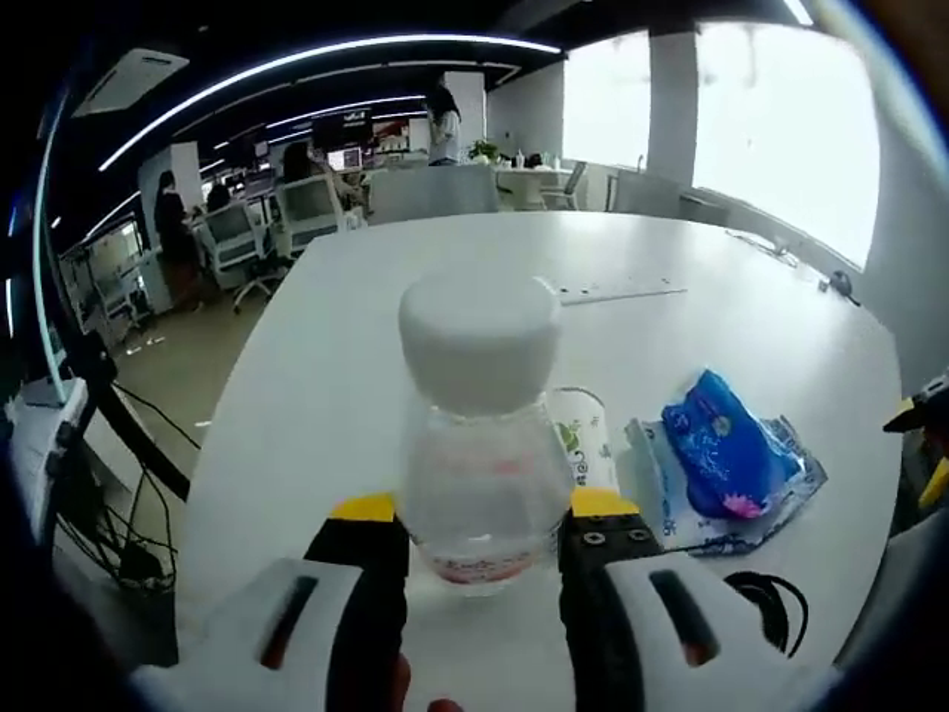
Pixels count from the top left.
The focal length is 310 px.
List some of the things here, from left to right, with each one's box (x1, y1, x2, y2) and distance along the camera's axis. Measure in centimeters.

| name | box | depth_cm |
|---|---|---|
| white office chair | [196, 200, 280, 312] | 177.2 |
| white office chair | [368, 165, 500, 224] | 92.1 |
| green potted plant | [469, 139, 498, 163] | 298.3 |
| white office chair | [541, 162, 587, 211] | 281.4 |
| white can | [547, 387, 620, 492] | 18.2 |
| white office chair | [609, 171, 687, 220] | 191.0 |
| blue plastic packet | [661, 369, 801, 519] | 17.3 |

